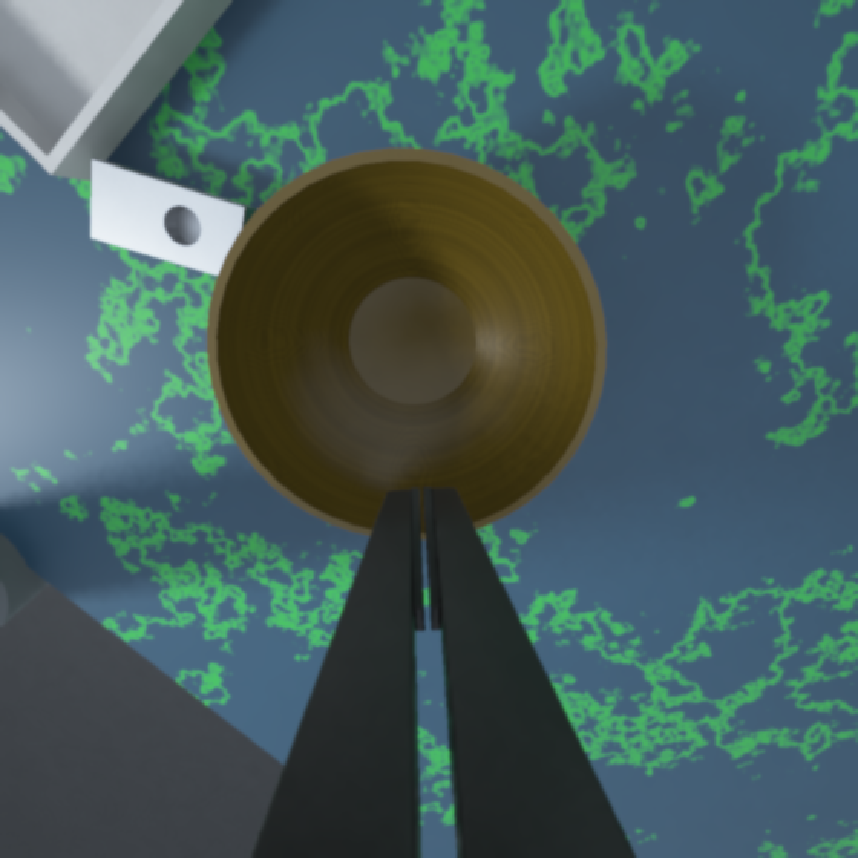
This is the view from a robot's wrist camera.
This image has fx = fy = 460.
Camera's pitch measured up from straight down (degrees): 22
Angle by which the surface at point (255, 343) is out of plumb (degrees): 29
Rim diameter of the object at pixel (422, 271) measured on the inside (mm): 144
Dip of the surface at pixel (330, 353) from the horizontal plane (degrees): 42
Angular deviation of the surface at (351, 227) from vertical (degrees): 38
